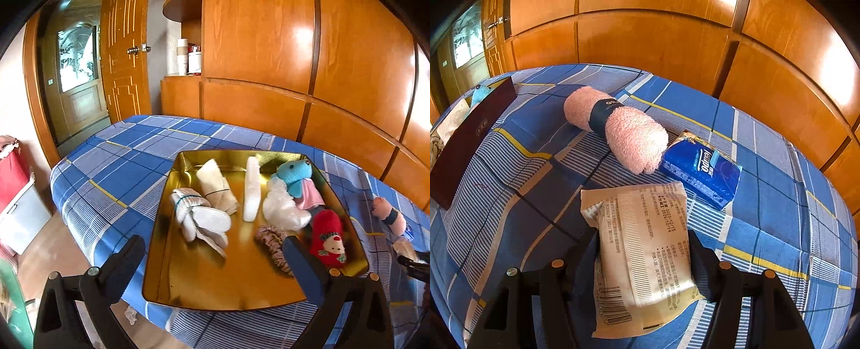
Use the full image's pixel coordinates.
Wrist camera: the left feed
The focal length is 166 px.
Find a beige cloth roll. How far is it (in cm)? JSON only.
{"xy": [216, 185], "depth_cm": 27.6}
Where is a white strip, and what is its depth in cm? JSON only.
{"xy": [252, 193], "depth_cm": 22.9}
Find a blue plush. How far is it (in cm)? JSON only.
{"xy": [294, 174], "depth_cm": 26.3}
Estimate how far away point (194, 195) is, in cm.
24.3
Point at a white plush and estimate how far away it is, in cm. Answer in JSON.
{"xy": [285, 209], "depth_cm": 22.0}
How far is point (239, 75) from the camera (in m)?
0.46
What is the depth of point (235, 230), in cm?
24.5
